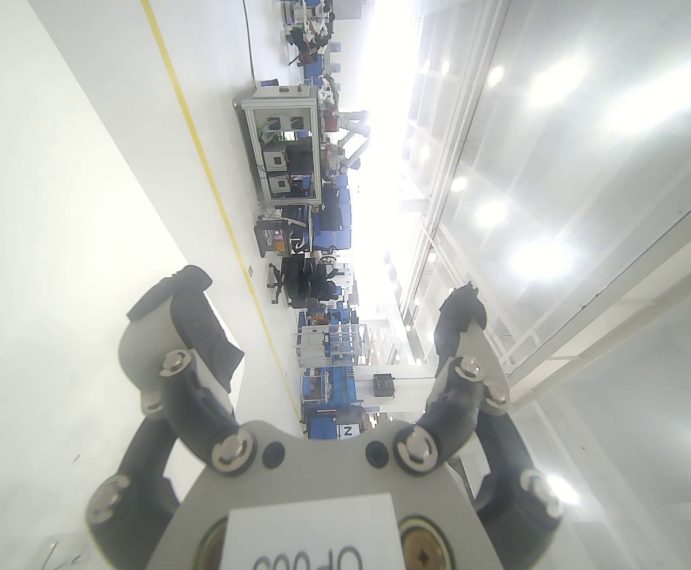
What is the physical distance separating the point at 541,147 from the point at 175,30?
199.10 inches

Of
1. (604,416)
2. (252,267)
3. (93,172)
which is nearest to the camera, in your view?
(93,172)

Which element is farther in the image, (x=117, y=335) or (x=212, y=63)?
(x=212, y=63)

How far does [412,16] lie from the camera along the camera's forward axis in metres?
5.63

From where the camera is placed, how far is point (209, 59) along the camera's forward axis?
2.10m

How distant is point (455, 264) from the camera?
249.58 inches

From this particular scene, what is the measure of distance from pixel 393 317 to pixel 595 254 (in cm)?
517.1

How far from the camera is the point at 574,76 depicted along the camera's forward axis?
3.40 metres

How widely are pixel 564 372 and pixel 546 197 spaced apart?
275.4 cm

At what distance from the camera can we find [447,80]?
581.0 centimetres

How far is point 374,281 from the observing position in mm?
7672

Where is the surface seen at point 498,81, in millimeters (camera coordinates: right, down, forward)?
(3254, -3954, 4729)

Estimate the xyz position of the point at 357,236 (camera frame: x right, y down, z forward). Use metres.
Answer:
(0.755, -1.385, 7.157)

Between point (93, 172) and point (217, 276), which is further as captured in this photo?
point (217, 276)

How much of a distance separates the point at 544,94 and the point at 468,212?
231.1 centimetres

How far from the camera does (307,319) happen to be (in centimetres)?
685.3

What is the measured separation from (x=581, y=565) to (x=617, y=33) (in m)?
7.27

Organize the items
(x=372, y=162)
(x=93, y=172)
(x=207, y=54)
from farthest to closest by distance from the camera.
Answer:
(x=372, y=162) → (x=207, y=54) → (x=93, y=172)

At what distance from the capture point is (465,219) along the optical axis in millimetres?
5891

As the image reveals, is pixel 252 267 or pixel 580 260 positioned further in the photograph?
pixel 580 260

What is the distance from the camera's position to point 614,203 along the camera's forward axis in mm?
3055

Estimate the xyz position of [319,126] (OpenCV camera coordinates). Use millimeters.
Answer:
(-160, -1927, 2964)

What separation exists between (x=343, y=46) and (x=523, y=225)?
584.1 cm
